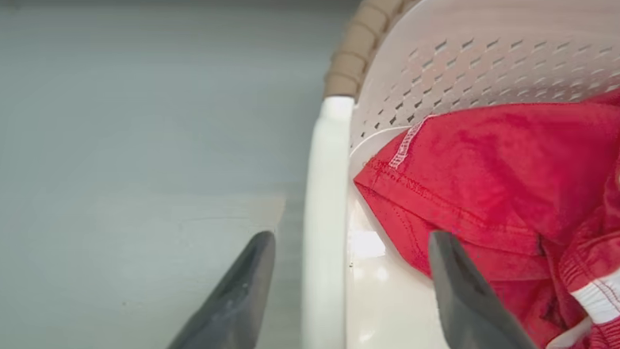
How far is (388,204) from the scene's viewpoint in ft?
0.731

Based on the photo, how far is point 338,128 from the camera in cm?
10.1

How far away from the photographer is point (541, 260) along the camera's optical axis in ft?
0.678

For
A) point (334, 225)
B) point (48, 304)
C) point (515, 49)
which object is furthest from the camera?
point (48, 304)

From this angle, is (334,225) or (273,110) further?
(273,110)

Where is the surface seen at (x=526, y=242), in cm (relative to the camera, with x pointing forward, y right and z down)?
(21.0, 12.7, 3.9)

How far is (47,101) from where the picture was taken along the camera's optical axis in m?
0.253

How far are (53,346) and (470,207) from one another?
0.262m

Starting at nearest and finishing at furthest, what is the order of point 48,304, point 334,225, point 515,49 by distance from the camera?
point 334,225, point 515,49, point 48,304

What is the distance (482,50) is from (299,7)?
14.2 cm

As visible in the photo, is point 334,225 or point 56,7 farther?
point 56,7

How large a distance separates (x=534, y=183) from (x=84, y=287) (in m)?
0.274

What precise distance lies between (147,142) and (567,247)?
255 mm

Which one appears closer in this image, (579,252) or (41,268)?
(579,252)

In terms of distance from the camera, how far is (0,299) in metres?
0.234

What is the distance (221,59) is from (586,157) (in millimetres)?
226

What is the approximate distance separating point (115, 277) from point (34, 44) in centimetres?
14.8

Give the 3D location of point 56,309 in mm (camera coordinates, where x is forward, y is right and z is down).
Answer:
(236, -152, 81)

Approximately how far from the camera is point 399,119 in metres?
0.213

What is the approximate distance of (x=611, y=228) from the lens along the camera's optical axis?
0.181 meters

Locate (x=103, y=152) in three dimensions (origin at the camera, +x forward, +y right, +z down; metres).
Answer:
(0.253, -0.125, -0.012)

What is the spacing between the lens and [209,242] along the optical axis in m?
0.252

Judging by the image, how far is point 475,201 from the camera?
21.8 cm
